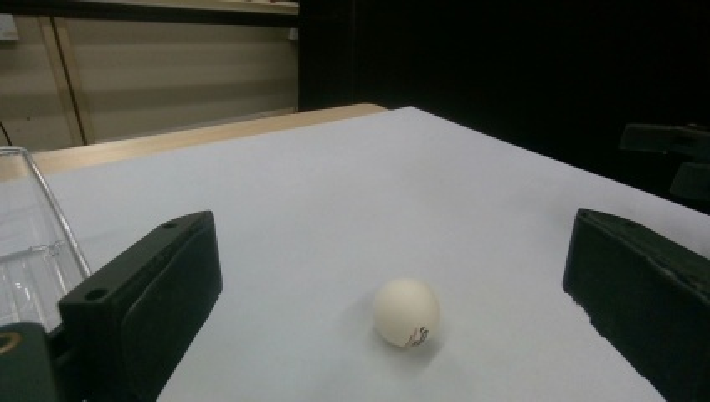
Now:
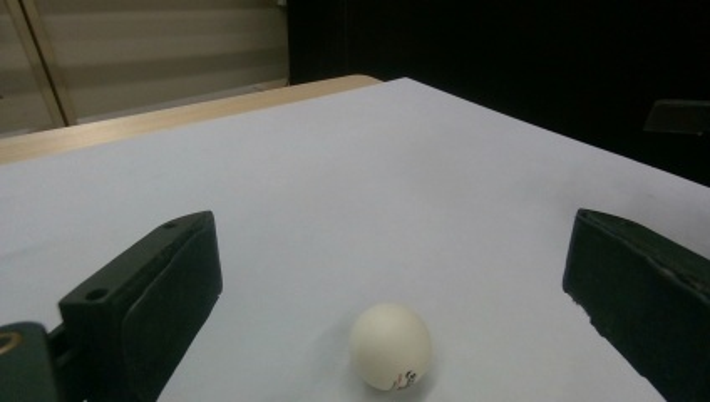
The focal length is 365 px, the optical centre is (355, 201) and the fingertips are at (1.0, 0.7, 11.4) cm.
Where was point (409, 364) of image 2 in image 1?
[423, 322]
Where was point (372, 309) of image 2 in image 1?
[390, 283]
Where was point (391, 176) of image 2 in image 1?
[398, 189]
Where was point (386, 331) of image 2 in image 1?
[405, 296]
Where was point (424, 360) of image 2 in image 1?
[434, 324]
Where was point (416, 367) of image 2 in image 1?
[428, 325]
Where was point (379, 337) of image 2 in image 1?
[399, 301]
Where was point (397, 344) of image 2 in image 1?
[413, 306]
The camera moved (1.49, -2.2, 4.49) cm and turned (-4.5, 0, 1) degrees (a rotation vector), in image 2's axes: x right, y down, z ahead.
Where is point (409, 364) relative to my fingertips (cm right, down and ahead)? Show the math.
Match in image 1: (423, 322)
Lens distortion: small
Without the rotation = (423, 322) rotated by (4.5, 0, -1) degrees = (423, 290)
Disparity in y = 290 - 364 = -74 px
Pixels from centre = 290 - 201 = 89 px
Depth = (focal length * move down - pixels from centre * move ahead) / disparity = (365 * (-2.2) - 89 * 4.49) / (-74) = (-803 - 399.61) / (-74) = -1202.61 / (-74) = 16.3 cm
Right of the camera = (x - centre x) * depth / focal length = (409 - 355) * 16.3 / 365 = 2.4 cm
Down from the camera = (y - centre y) * depth / focal length = (364 - 201) * 16.3 / 365 = 7.3 cm
Offset = (right, down, depth) - fingertips = (2.4, 7.3, 16.3) - (1.0, 0.7, 11.4) = (1.4, 6.6, 4.9) cm
If I closed now, would that point be between the fingertips? no
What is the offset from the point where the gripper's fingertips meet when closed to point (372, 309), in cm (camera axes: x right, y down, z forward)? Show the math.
Match in image 1: (390, 283)
Lens distortion: small
Without the rotation = (390, 283) rotated by (4.5, 0, -1) degrees = (391, 253)
Disparity in y = 253 - 309 = -56 px
Pixels from centre = 253 - 201 = 52 px
Depth = (focal length * move down - pixels from centre * move ahead) / disparity = (365 * (-2.2) - 52 * 4.49) / (-56) = (-803 - 233.48) / (-56) = -1036.48 / (-56) = 18.5 cm
Right of the camera = (x - centre x) * depth / focal length = (372 - 355) * 18.5 / 365 = 0.9 cm
Down from the camera = (y - centre y) * depth / focal length = (309 - 201) * 18.5 / 365 = 5.5 cm
Offset = (right, down, depth) - fingertips = (0.9, 5.5, 18.5) - (1.0, 0.7, 11.4) = (-0.1, 4.8, 7.1) cm
If I closed now, would that point be between the fingertips? no
